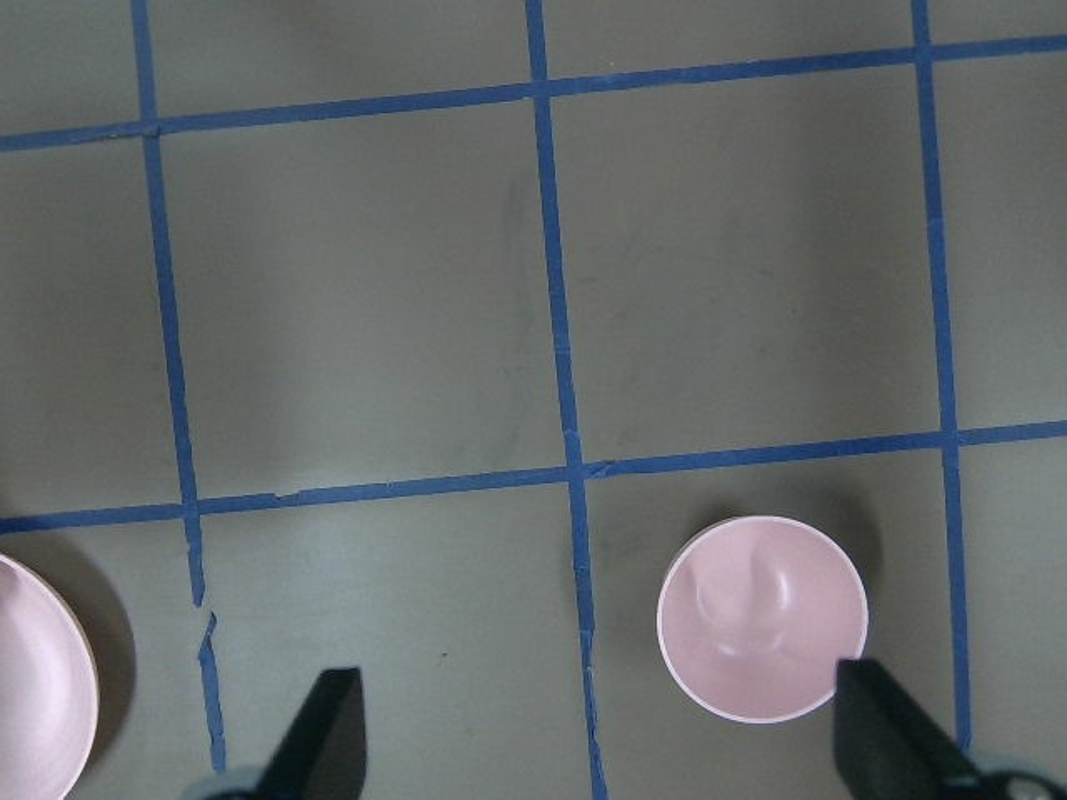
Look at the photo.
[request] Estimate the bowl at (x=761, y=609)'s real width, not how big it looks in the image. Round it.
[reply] 12 centimeters
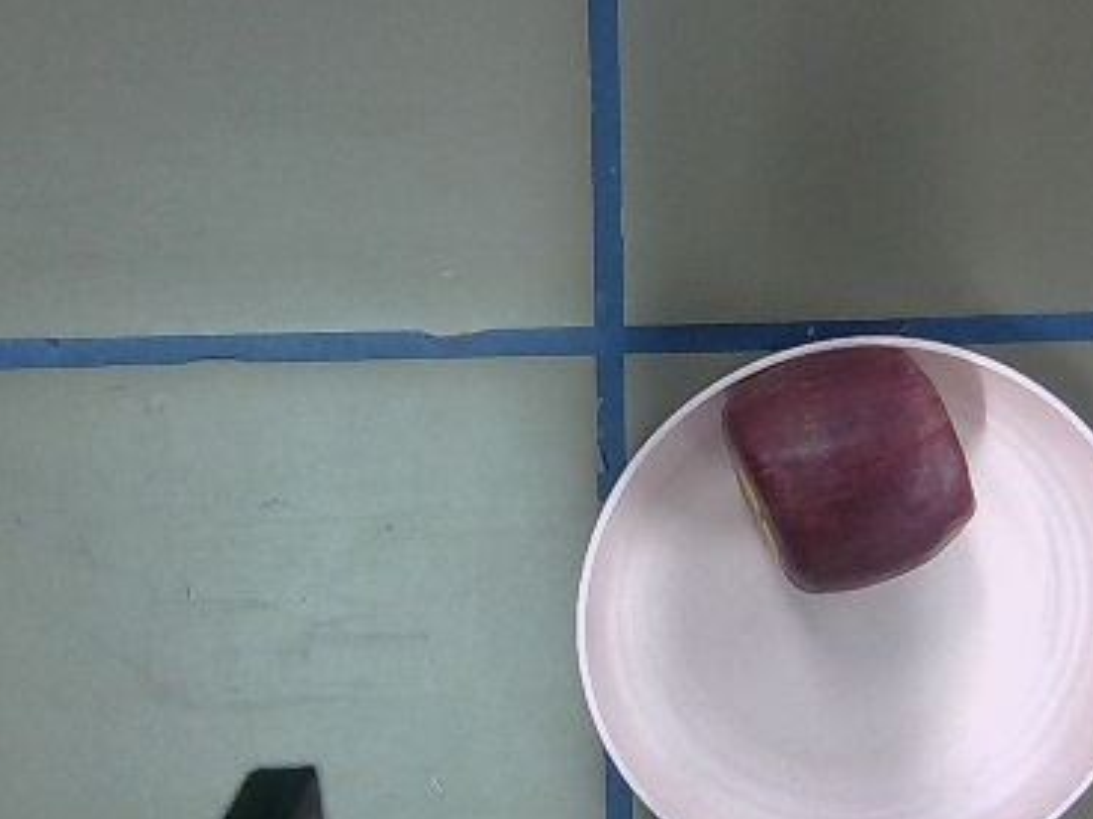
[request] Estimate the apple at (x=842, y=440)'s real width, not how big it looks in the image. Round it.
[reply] 7 centimeters
